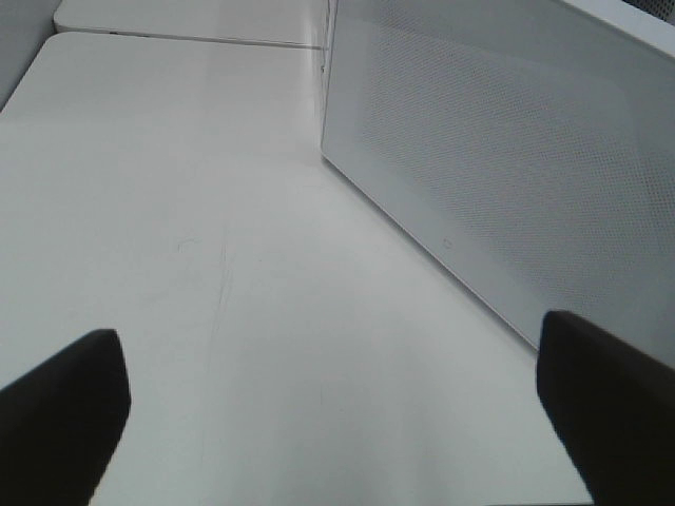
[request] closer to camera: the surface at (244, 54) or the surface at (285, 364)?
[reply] The surface at (285, 364)
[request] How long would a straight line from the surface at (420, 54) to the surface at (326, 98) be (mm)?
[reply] 136 millimetres
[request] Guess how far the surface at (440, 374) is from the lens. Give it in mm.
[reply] 404 millimetres
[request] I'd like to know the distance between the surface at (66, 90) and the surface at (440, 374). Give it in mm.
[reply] 512 millimetres
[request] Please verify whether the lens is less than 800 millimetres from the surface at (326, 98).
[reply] Yes
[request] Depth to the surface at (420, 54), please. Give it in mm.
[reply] 383 millimetres
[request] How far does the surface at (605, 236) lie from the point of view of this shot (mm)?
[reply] 325 millimetres
